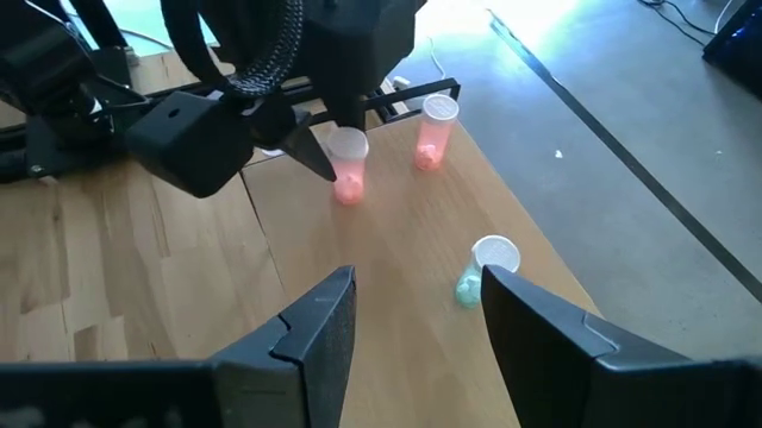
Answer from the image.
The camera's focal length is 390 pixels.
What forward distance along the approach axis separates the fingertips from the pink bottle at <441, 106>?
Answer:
approximately 0.200 meters
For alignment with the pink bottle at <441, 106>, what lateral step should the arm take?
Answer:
0.028 meters to the right
